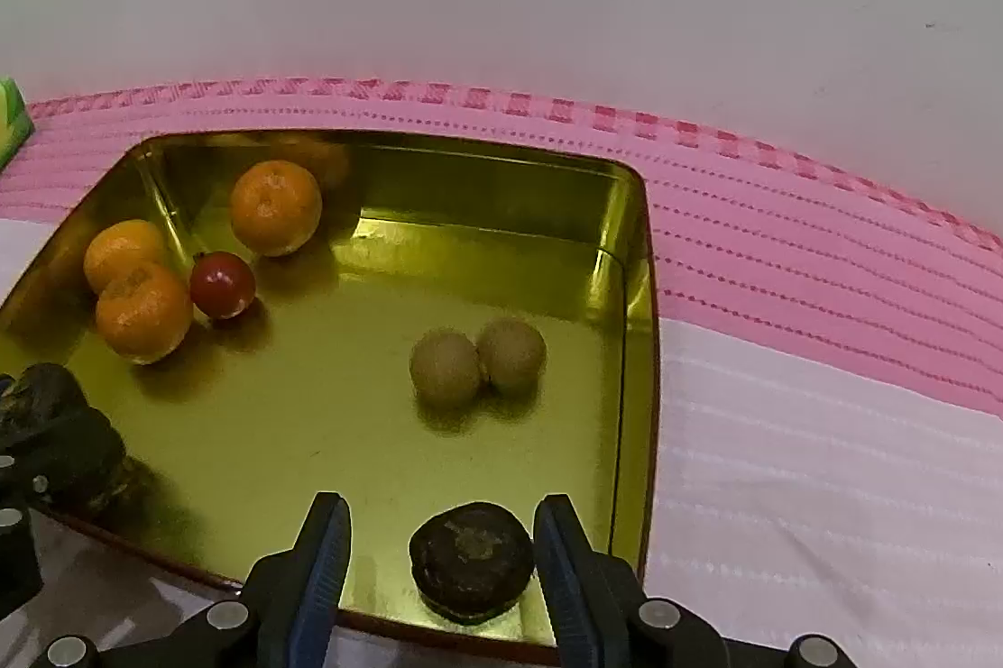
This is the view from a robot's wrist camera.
Prompt: The brown round fruit seen at column 446, row 370 narrower than 0.4 inches? Answer yes or no.
Response: No

Prompt: Horizontal position check: is the brown round fruit seen at column 446, row 370 right or left of the red fruit seen at column 220, row 286 in the image?
Response: Right

